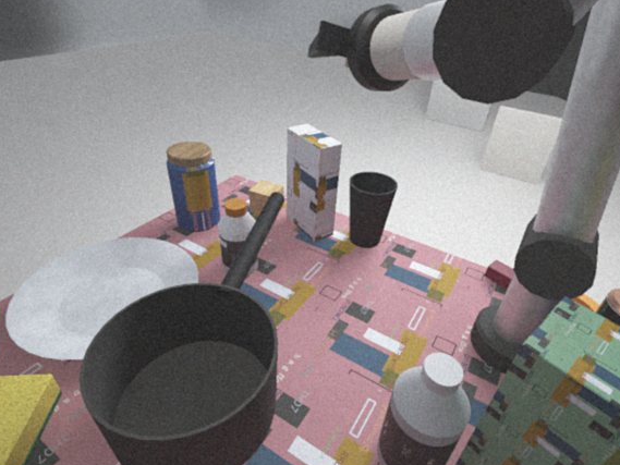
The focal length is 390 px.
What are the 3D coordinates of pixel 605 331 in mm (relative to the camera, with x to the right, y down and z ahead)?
(204, 69, 260)

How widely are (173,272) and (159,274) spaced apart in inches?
0.87

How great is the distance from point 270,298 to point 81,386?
0.26m

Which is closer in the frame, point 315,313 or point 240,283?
point 240,283

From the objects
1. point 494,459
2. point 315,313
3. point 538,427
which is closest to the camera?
point 538,427

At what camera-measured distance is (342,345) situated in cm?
48.1

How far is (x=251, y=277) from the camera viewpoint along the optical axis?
577 mm

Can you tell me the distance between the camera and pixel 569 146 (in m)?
0.33

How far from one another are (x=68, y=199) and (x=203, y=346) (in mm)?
1769

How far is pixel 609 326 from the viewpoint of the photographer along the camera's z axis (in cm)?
26.4

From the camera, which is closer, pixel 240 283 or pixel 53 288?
pixel 240 283

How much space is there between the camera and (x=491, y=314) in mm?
487

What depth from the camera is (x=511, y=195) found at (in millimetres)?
2126

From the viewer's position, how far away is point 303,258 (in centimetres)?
61.8

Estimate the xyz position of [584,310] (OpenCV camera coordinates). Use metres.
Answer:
(0.201, 0.057, 0.276)

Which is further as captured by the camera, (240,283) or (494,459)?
(240,283)

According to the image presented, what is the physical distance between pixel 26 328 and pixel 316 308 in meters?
0.35

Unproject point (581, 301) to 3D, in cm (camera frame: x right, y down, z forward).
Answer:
(38.3, 9.7, 53.2)

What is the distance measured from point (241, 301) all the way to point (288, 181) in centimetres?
29.6

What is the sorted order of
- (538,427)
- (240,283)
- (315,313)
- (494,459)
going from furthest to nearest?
(315,313) → (240,283) → (494,459) → (538,427)

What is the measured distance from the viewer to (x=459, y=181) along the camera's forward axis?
2.24 m

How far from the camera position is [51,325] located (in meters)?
0.48

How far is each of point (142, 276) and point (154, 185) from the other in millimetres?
1599
